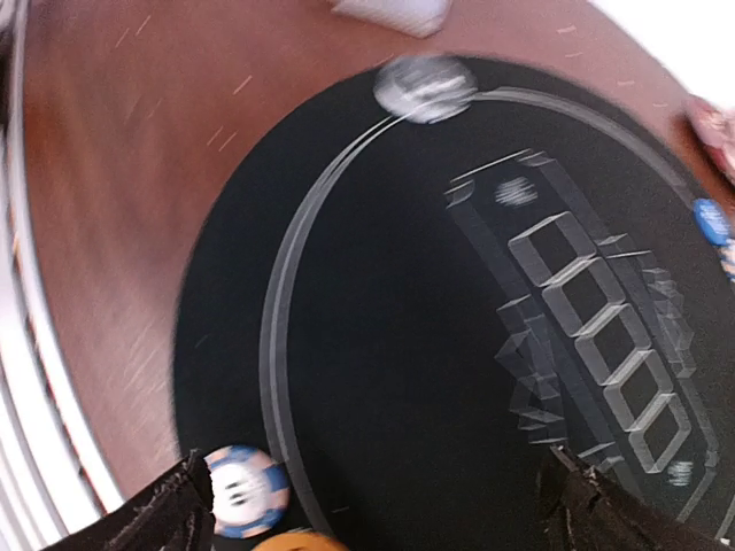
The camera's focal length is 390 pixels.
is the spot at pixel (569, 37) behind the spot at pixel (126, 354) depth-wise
yep

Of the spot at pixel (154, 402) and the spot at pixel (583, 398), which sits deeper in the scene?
The spot at pixel (583, 398), I'd say.

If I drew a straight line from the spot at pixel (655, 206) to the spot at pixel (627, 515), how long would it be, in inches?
They're about 11.6 inches apart.

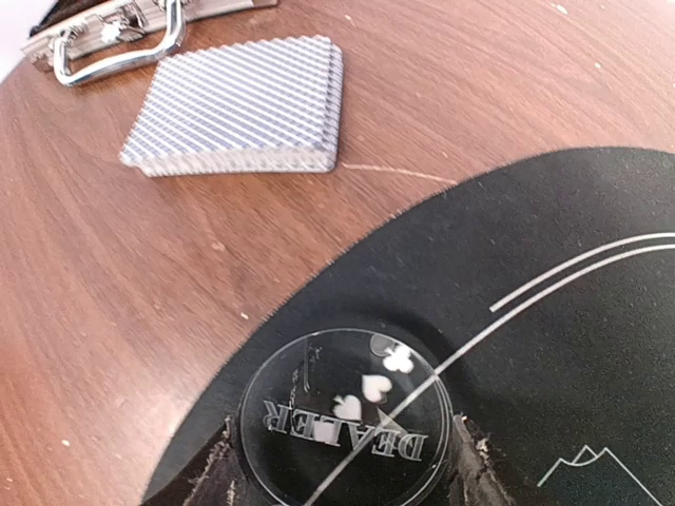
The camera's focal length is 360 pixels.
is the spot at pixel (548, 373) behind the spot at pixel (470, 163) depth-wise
nope

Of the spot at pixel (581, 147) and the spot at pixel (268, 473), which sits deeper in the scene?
The spot at pixel (581, 147), I'd say.

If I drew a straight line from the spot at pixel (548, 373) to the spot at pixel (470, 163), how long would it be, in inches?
They're about 3.3 inches apart.

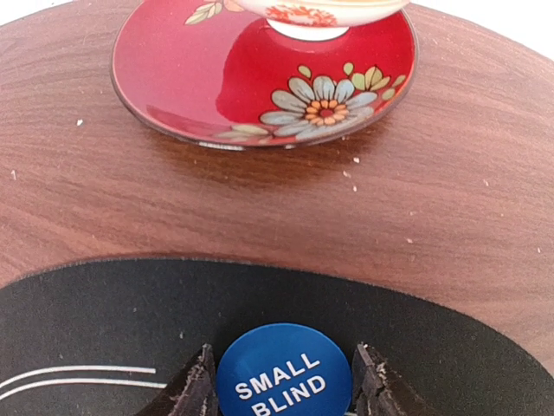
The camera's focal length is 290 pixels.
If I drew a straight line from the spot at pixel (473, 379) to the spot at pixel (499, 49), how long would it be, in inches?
They're about 8.6 inches apart.

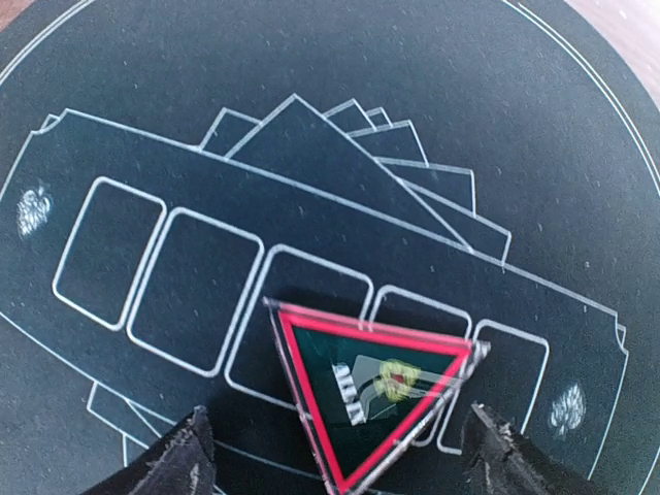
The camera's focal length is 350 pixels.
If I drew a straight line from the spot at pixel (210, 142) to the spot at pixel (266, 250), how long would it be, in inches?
They're about 1.7 inches apart.

